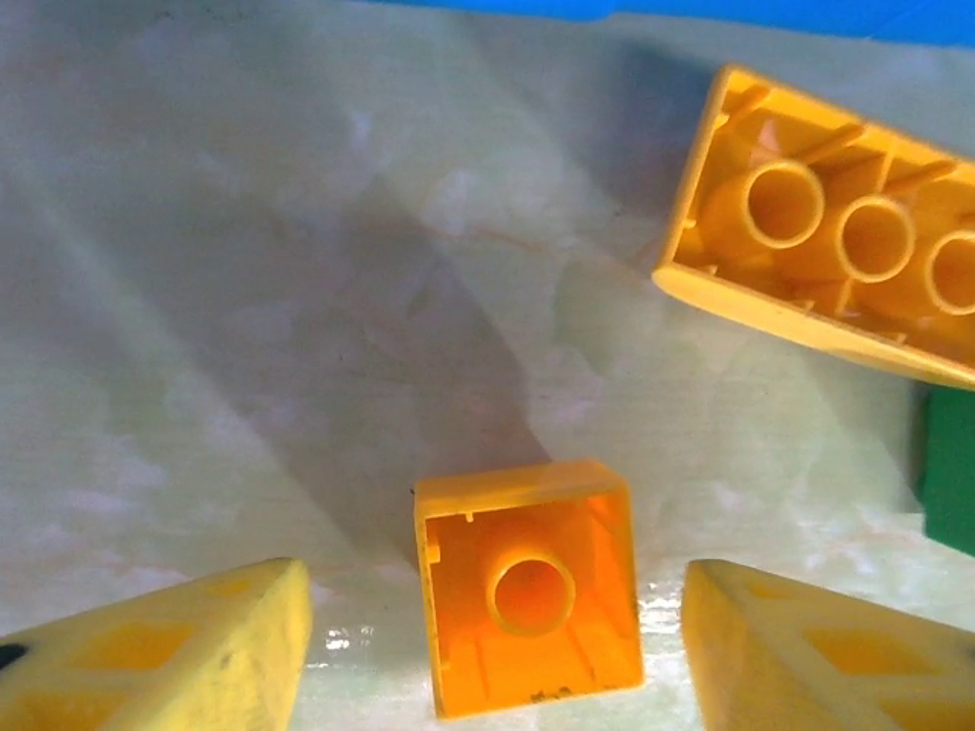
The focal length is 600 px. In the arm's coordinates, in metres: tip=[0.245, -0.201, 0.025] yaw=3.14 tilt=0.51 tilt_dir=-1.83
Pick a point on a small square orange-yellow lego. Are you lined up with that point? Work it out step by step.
Small square orange-yellow lego: pixel (526, 587)
Spot straight below the gripper: (494, 552)
Error right in the image ≈ 0.005 m
Error up in the image ≈ -0.005 m
Image right, in the arm's axes = (cos(yaw), sin(yaw)) = (cos(3.14), sin(3.14)) = (-1.000, 0.002)
Image up, in the arm's axes = (-sin(yaw), cos(yaw)) = (-0.002, -1.000)
Move = error right × image right + error up × image up = 0.005 × (-1.000, 0.002) + (-0.005) × (-0.002, -1.000) = (-0.005, 0.005) m
New position = tip + move = (0.245, -0.201) + (-0.005, 0.005) = (0.240, -0.196) m
Distance to move = √((-0.005)² + 0.005²) = 0.007 m
Lined up (within 0.02 m)? 0.007 < 0.02, so yes
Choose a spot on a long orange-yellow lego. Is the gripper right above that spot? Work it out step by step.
Long orange-yellow lego: pixel (831, 229)
Spot straight below the gripper: (494, 552)
Error right in the image ≈ 0.050 m
Error up in the image ≈ 0.051 m
Image right, in the arm's axes = (cos(yaw), sin(yaw)) = (cos(3.14), sin(3.14)) = (-1.000, 0.002)
Image up, in the arm's axes = (-sin(yaw), cos(yaw)) = (-0.002, -1.000)
Move = error right × image right + error up × image up = 0.050 × (-1.000, 0.002) + 0.051 × (-0.002, -1.000) = (-0.050, -0.051) m
New position = tip + move = (0.245, -0.201) + (-0.050, -0.051) = (0.195, -0.252) m
Distance to move = √((-0.050)² + (-0.051)²) = 0.071 m
Lined up (within 0.02 m)? 0.071 ≥ 0.02, so no
